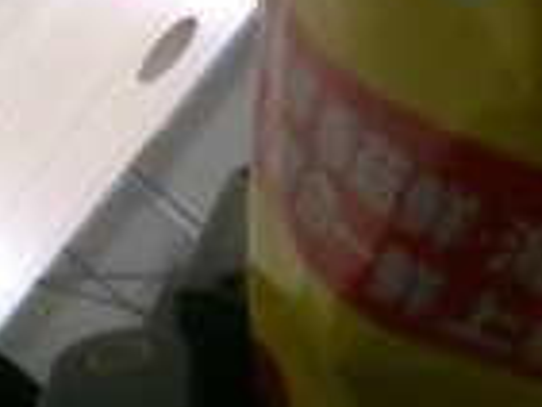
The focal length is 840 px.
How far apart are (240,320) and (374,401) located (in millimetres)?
22

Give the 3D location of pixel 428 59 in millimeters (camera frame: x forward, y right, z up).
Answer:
(49, 9, 9)

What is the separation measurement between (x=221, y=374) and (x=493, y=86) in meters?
0.043

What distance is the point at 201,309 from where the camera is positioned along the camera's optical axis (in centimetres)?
8.1

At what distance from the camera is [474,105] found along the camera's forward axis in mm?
48

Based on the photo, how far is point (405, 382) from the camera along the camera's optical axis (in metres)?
0.059

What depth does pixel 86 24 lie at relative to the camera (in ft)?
1.424

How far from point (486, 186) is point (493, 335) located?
0.011 meters

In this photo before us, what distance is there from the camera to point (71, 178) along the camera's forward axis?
599 mm

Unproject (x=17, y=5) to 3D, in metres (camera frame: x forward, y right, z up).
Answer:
(0.365, -0.106, 0.084)

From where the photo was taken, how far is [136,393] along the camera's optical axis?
0.236 feet

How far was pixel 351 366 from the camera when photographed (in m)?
0.061

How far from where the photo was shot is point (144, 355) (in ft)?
0.251

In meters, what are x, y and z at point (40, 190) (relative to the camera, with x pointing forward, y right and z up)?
(0.563, -0.147, 0.010)

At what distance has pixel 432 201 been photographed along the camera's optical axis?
52 millimetres
